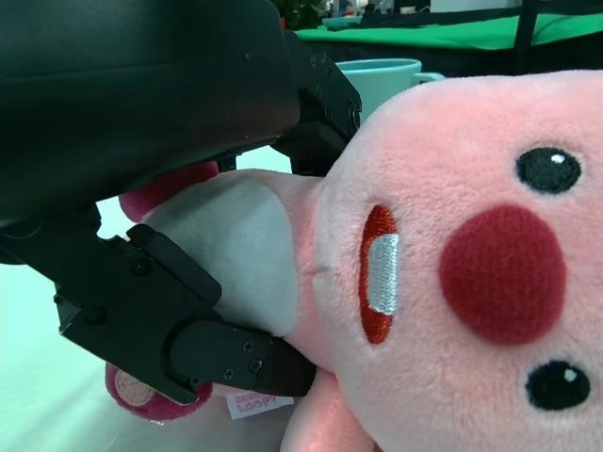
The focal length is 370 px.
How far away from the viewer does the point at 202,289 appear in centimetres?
9.1

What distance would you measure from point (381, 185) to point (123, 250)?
0.057m

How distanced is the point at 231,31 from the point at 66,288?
0.060 metres

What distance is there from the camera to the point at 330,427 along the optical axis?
0.091m

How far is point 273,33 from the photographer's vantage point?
8.2 centimetres

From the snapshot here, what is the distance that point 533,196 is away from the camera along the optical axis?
0.202ft

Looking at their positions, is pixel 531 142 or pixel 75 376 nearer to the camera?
pixel 531 142

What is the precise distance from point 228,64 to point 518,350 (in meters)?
0.072

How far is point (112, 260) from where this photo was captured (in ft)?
0.257

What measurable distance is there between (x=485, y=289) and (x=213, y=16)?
0.068 metres

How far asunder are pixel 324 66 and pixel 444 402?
0.096m

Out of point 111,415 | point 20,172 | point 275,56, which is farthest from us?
point 111,415

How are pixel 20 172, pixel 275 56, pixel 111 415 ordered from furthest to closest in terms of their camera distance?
pixel 111 415, pixel 275 56, pixel 20 172

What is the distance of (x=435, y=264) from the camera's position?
6.6 centimetres

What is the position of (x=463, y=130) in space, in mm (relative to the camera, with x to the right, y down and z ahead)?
(28, -17, 68)

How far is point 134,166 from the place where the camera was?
6.5cm

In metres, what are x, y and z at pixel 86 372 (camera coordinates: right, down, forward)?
(-0.094, 0.063, 0.158)

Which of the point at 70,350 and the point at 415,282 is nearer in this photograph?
the point at 415,282

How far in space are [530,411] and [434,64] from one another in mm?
742

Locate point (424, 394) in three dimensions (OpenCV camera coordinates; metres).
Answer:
(0.021, 0.031, 0.067)

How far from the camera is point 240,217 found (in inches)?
3.79

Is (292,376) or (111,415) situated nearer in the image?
(292,376)

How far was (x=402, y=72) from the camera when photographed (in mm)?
224
